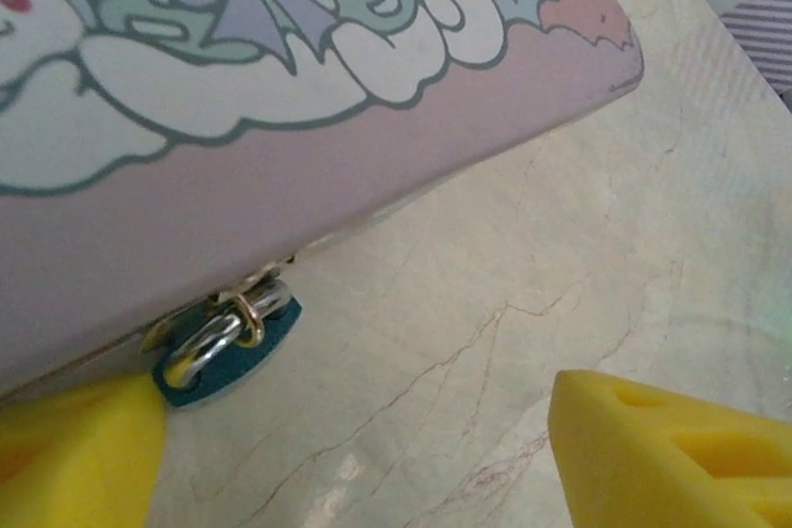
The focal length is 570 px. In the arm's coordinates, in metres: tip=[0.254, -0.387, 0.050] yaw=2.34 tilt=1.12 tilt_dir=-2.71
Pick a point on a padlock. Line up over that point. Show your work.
Padlock: at (226, 345)
Going straight down, the gripper lands at: (270, 428)
Error right in the picture ≈ -0.017 m
Error up in the picture ≈ 0.011 m
Picture right, in the arm's axes = (cos(yaw), sin(yaw)) = (cos(2.34), sin(2.34)) = (-0.696, 0.718)
Picture up, in the arm's axes = (-sin(yaw), cos(yaw)) = (-0.718, -0.696)
Move = error right × picture right + error up × picture up = -0.017 × (-0.696, 0.718) + 0.011 × (-0.718, -0.696) = (0.004, -0.020) m
Goal = tip + move = (0.254, -0.387) + (0.004, -0.020) = (0.258, -0.407) m
Distance to move = √(0.004² + (-0.020)²) = 0.02040 m
Lined up before the move (within 0.02 m)? 0.02040 ≥ 0.02, so no
